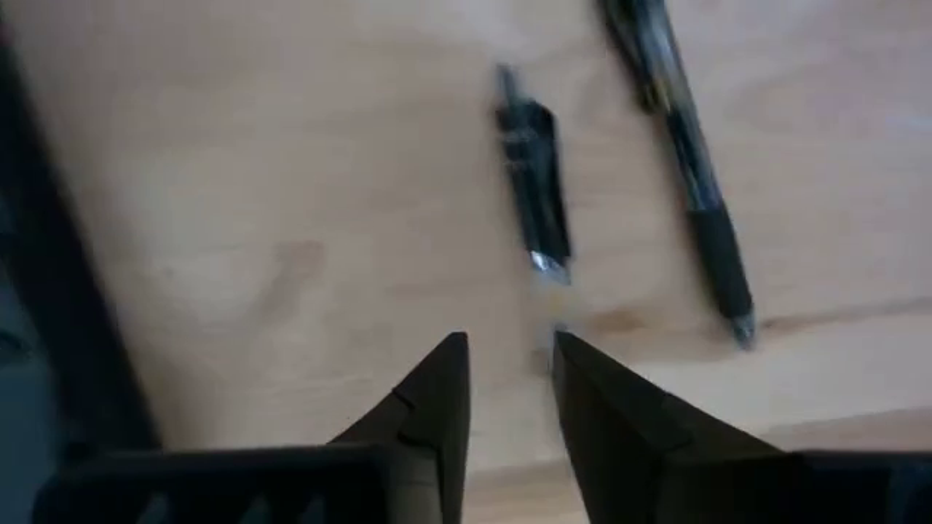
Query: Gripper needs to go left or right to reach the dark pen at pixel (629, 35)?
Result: right
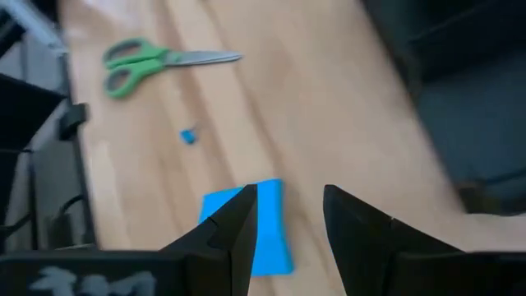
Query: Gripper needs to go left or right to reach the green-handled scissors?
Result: left
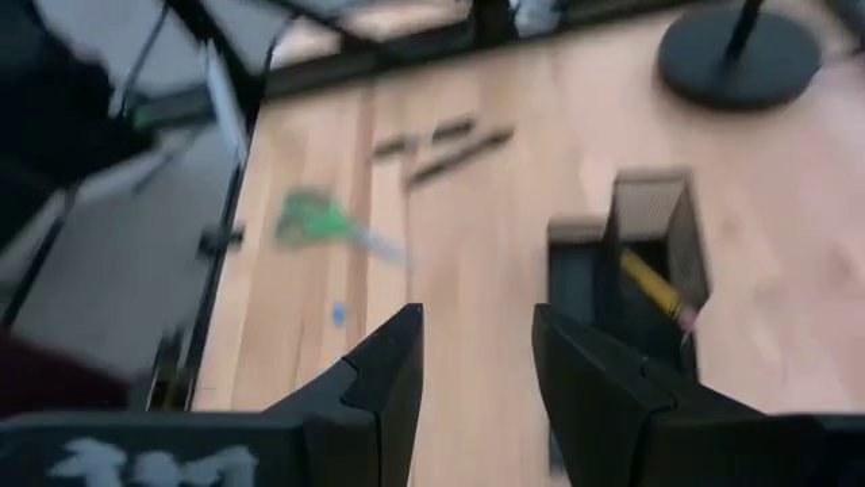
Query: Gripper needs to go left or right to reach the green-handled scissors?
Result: left
